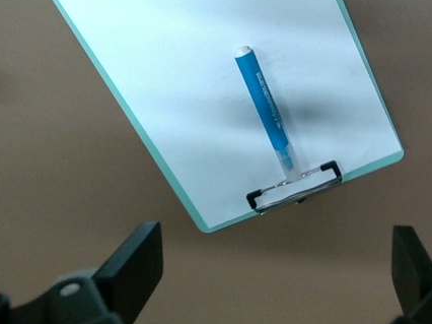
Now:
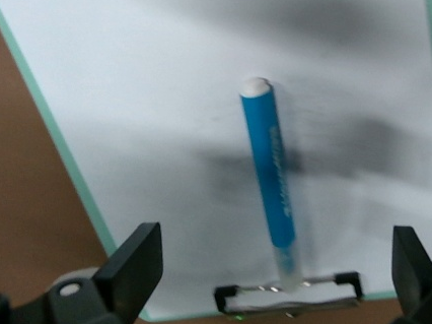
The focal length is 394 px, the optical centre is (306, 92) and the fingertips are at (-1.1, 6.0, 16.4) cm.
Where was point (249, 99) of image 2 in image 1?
[240, 57]
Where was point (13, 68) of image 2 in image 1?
[95, 73]
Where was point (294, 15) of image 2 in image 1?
[256, 5]
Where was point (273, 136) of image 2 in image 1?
[259, 78]
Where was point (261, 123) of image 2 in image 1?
[250, 71]
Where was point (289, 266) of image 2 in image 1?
[289, 162]
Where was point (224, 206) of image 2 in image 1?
[240, 132]
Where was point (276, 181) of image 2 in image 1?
[268, 107]
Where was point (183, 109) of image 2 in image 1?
[203, 76]
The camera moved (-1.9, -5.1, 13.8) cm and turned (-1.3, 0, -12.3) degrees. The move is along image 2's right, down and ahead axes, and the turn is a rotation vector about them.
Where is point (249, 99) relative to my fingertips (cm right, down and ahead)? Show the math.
In image 1: (240, 57)
Lens distortion: small
Without the rotation = (240, 57) rotated by (1.3, 0, 12.3) degrees = (250, 35)
Parallax in y = 35 − 99 = -64 px
Pixels from centre = 35 − 92 = -57 px
Depth = (focal length × move down − pixels from centre × move ahead) ÷ parallax = (394 × (-5.1) − (-57) × 13.8) ÷ (-64) = (-2009.4 − (-786.6)) ÷ (-64) = -1222.8 ÷ (-64) = 19.1 cm
Right of the camera = (x − centre x) × depth ÷ focal length = (249 − 306) × 19.1 ÷ 394 = -2.8 cm
Down from the camera = (y − centre y) × depth ÷ focal length = (99 − 92) × 19.1 ÷ 394 = 0.3 cm
From the fingertips = (right, down, depth) − fingertips = (-2.8, 0.3, 19.1) − (-1.1, 6.0, 16.4) = (-1.7, -5.7, 2.7) cm
If I closed now, would that point be between the fingertips? no
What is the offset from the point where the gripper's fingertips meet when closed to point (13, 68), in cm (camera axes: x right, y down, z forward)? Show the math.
In image 1: (95, 73)
Lens distortion: small
Without the rotation = (95, 73) rotated by (1.3, 0, 12.3) degrees = (104, 19)
Parallax in x = 104 − 13 = 91 px
Pixels from centre = 104 − 306 = -202 px
Depth = (focal length × move right − pixels from centre × move ahead) ÷ parallax = (394 × (-1.9) − (-202) × 13.8) ÷ 91 = (-748.6 − (-2787.6)) ÷ 91 = 2039 ÷ 91 = 22.4 cm
Right of the camera ≈ -16.9 cm
Down from the camera ≈ -1.4 cm
From the fingertips = (right, down, depth) − fingertips = (-16.9, -1.4, 22.4) − (-1.1, 6.0, 16.4) = (-15.8, -7.4, 6.0) cm
If I closed now, would that point be between the fingertips? no
